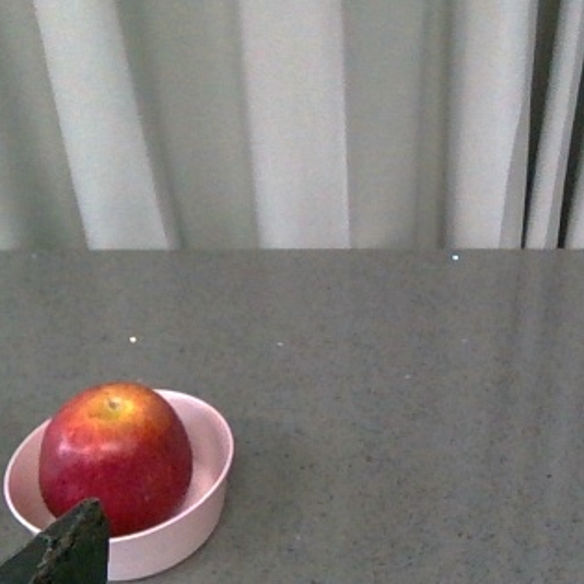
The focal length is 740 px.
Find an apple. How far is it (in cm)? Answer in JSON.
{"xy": [115, 447], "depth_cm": 36.4}
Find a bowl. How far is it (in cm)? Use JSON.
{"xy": [149, 551], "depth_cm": 36.7}
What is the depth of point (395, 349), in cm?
56.6
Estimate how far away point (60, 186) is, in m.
0.724
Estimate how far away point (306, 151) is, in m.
0.670
